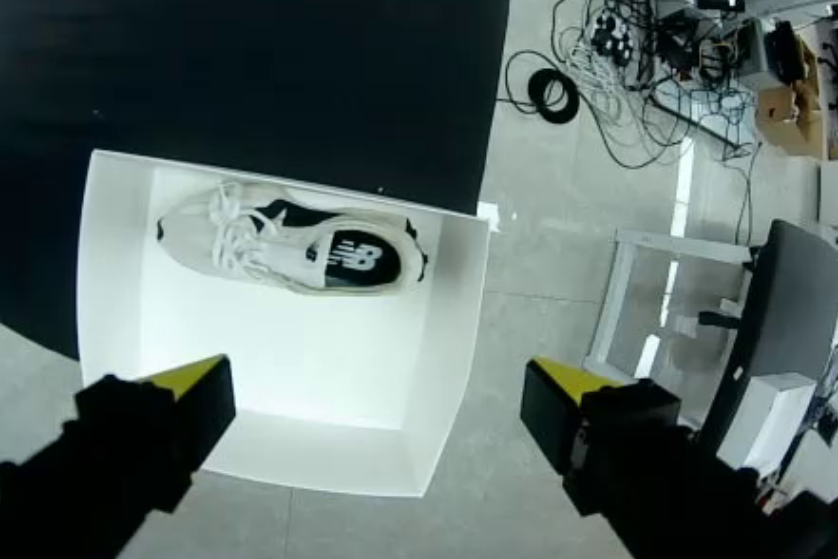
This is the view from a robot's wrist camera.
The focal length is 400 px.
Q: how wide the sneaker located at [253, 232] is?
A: Best guess: 8.6 centimetres.
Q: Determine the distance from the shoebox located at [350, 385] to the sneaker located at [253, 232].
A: Close to 23.7 centimetres.
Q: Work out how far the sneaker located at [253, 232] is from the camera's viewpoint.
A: The sneaker located at [253, 232] sits about 38.4 centimetres away.
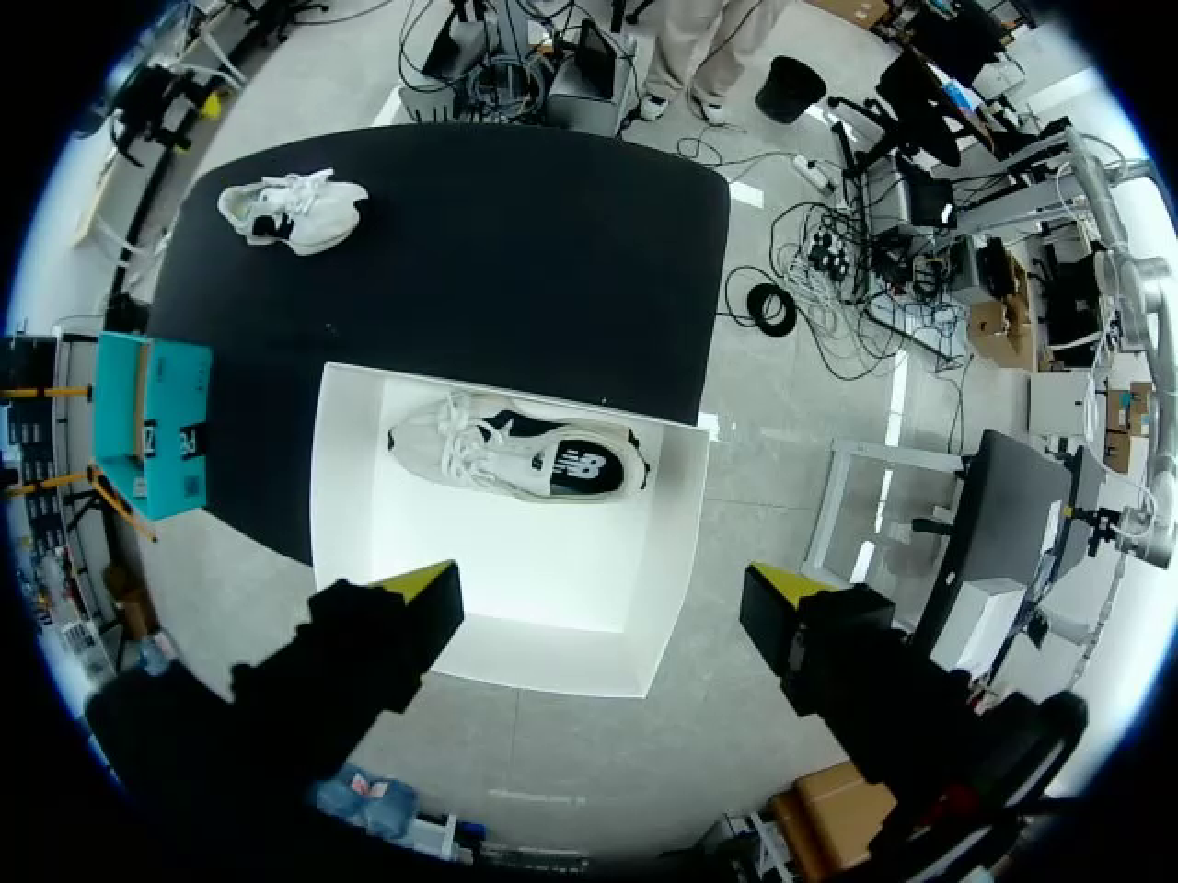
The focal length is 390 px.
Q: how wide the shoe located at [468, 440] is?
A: Best guess: 8.4 centimetres.
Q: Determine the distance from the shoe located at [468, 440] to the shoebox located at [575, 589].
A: Close to 24.4 centimetres.
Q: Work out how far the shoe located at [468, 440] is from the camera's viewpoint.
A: The shoe located at [468, 440] sits about 38.3 centimetres away.
